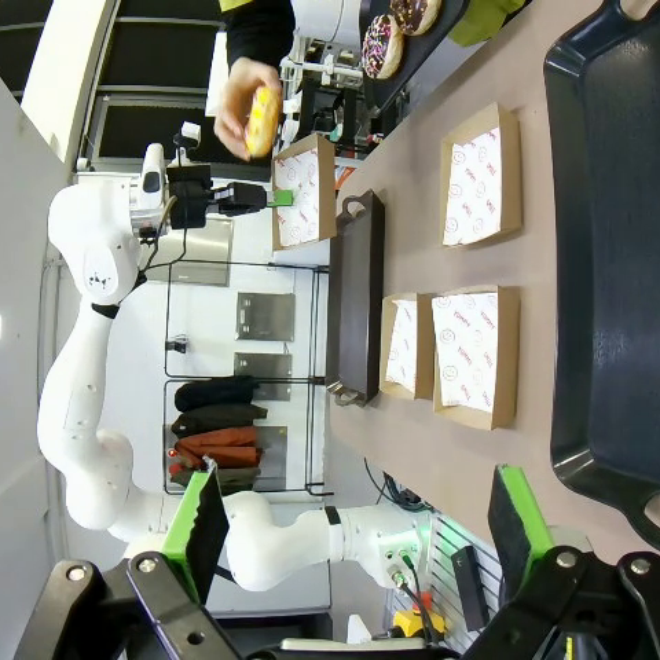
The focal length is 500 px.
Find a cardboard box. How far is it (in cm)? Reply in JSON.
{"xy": [396, 388], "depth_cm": 75.9}
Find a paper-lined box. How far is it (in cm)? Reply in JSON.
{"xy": [476, 319], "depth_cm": 51.6}
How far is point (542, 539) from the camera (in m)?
0.097
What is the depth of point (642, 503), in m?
0.293
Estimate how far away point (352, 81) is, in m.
3.030
